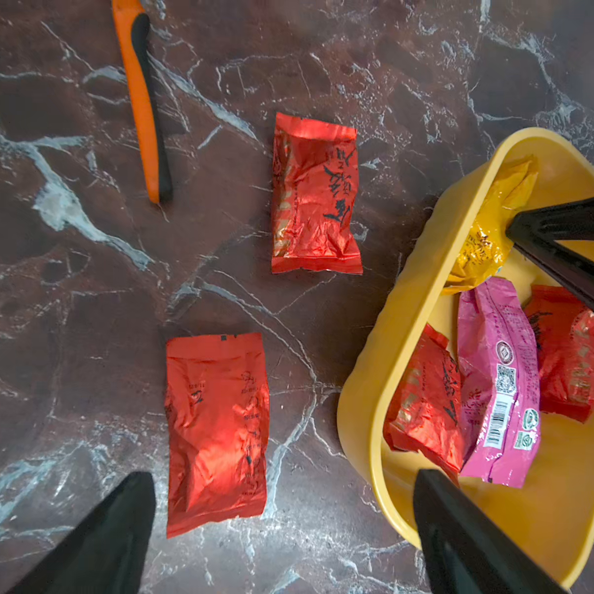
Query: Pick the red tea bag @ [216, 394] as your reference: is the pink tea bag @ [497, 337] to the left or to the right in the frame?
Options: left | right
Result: right
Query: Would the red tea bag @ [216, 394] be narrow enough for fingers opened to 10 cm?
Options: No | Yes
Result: Yes
